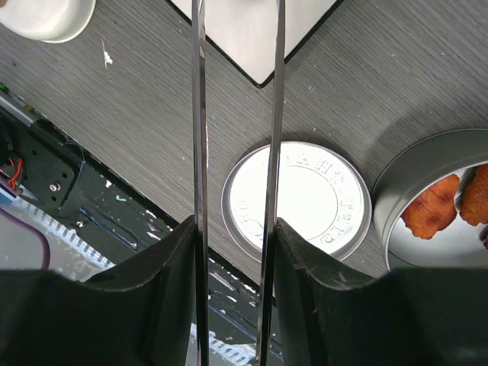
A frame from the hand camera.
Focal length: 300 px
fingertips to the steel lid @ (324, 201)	6.1 in
